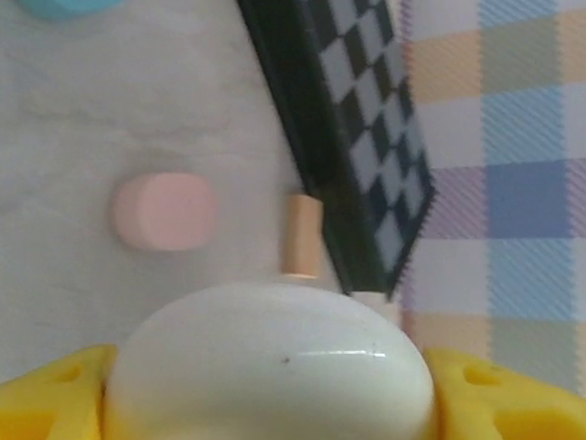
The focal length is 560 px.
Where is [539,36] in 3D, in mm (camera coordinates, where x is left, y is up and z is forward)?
(-293, 219, 654)

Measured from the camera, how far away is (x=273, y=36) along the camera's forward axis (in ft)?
1.258

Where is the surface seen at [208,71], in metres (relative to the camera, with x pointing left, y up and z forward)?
(0.054, 0.095, 0.349)

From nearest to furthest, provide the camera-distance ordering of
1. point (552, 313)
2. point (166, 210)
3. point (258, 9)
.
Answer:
point (166, 210), point (258, 9), point (552, 313)

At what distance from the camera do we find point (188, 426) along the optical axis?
0.068 metres

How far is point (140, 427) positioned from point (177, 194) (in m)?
0.226

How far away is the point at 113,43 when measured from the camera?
28.3 centimetres

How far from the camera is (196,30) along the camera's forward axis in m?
0.339

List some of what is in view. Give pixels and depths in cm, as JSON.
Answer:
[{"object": "white charging case", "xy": [271, 398], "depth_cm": 6.7}]

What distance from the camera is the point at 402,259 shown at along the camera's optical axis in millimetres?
514

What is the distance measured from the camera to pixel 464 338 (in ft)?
2.176

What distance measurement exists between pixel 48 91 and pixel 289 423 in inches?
9.03

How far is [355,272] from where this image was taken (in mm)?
484

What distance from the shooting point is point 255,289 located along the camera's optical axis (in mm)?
75

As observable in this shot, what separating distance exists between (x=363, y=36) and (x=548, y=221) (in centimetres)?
32.3

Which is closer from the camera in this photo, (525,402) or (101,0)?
(525,402)

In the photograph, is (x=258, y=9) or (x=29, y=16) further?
(x=258, y=9)

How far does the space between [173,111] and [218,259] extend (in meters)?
0.098
